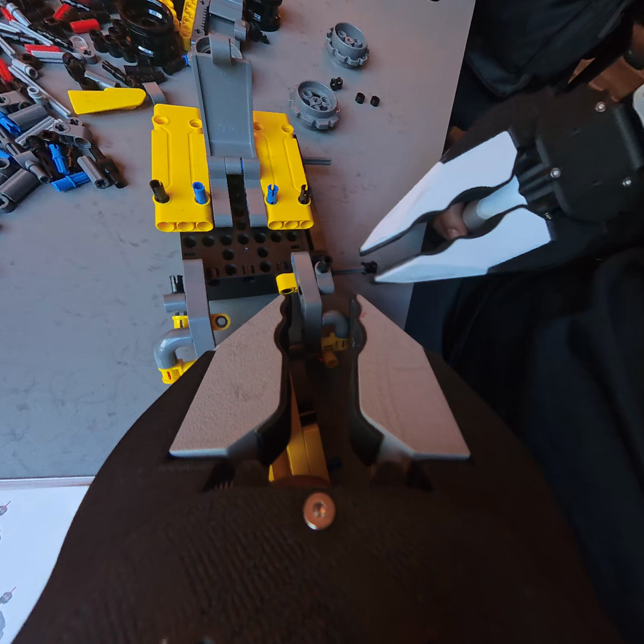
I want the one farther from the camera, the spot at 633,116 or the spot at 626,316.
The spot at 626,316.
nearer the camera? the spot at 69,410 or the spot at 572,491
The spot at 69,410.
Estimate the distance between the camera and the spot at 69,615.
About 1.5in.
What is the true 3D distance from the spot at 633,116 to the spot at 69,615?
About 10.8in.
